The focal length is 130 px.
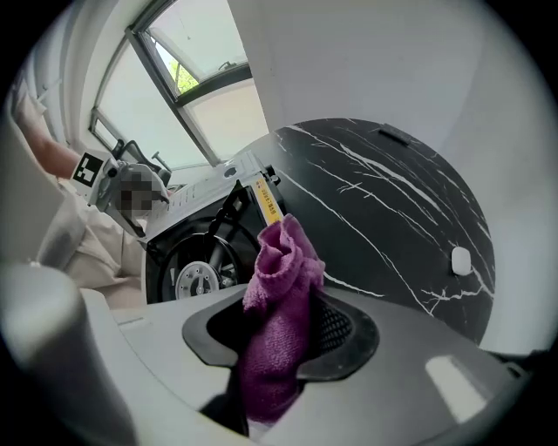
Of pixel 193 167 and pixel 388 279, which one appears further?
pixel 193 167

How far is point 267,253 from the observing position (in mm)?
86

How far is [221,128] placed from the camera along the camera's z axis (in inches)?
42.08

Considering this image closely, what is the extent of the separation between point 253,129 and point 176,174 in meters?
1.533

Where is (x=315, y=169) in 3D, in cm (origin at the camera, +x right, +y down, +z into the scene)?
(7.8, -11.4, 27.5)

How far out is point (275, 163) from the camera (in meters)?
0.311

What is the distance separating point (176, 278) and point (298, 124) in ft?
1.694

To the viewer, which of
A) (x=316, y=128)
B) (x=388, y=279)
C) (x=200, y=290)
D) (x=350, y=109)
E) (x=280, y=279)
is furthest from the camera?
(x=350, y=109)

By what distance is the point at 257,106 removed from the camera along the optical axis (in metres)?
0.834

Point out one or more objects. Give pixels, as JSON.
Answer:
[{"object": "cloth", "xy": [281, 257]}]

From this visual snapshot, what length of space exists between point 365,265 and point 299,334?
0.513 ft

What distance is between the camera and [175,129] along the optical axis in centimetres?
101.7

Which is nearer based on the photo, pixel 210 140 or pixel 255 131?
pixel 255 131

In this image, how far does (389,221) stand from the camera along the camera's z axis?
0.627 feet

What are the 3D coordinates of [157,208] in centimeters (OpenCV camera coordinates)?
(-24.3, -2.4, 20.5)

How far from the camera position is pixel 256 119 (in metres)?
0.938

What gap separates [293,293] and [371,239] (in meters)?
0.178

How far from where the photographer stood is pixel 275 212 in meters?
0.147
